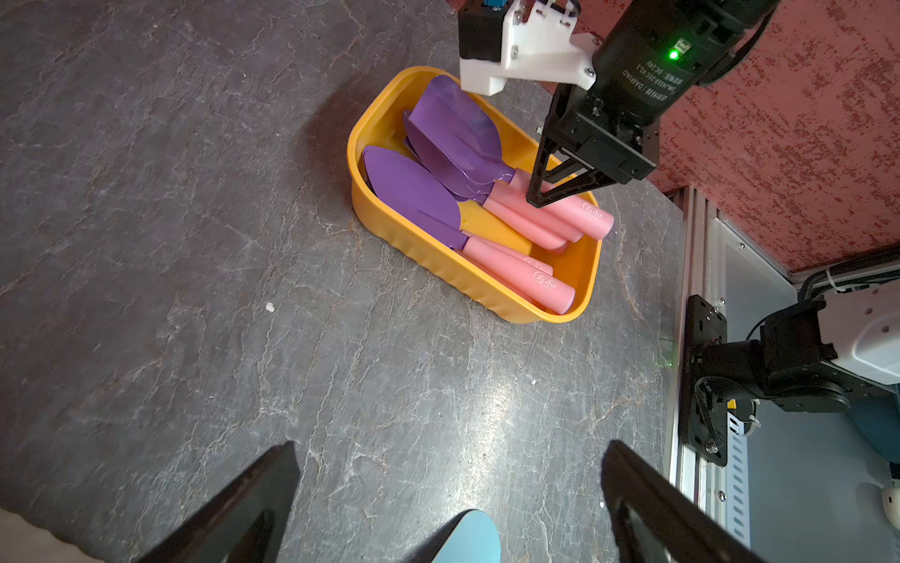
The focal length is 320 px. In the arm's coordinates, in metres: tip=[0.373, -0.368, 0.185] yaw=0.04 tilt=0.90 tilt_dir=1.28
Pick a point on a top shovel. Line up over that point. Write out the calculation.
Top shovel: pixel (453, 126)
Spot straight below the gripper: (362, 428)
Offset right in the picture: about 0.048 m
Offset up in the picture: about 0.232 m
Picture right, in the arm's axes = (cos(yaw), sin(yaw)) = (cos(0.04), sin(0.04)) = (0.999, 0.040)
Picture up, in the arm's axes = (-sin(yaw), cos(yaw)) = (-0.040, 0.999)
Move = offset right * picture right + offset up * picture up = 0.048 * (0.999, 0.040) + 0.232 * (-0.040, 0.999) = (0.039, 0.234) m
Goal = tip + move = (0.373, -0.368) + (0.039, 0.234) = (0.412, -0.134) m
Length of the move = sqrt(0.039^2 + 0.234^2) = 0.237 m
Lined up already (within 0.02 m)? 0.237 >= 0.02, so no
